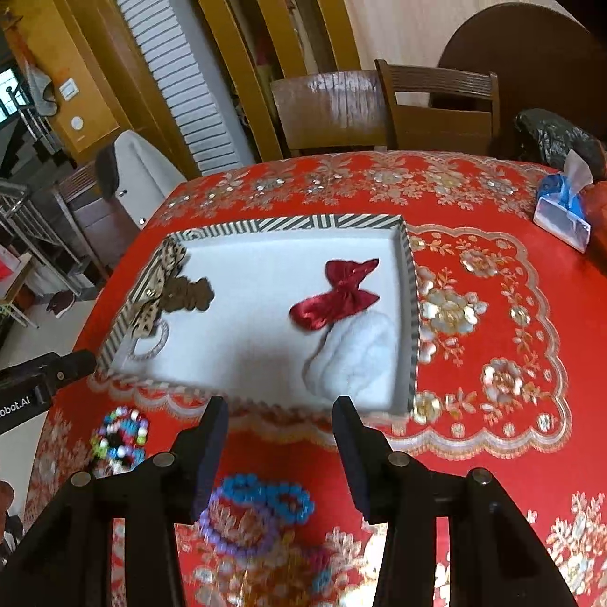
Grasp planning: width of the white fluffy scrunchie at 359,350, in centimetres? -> 5.6
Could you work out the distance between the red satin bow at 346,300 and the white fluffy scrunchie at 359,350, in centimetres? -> 5.8
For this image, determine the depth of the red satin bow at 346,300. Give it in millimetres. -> 250
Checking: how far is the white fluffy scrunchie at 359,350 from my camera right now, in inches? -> 8.2
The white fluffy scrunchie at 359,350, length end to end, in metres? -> 0.088
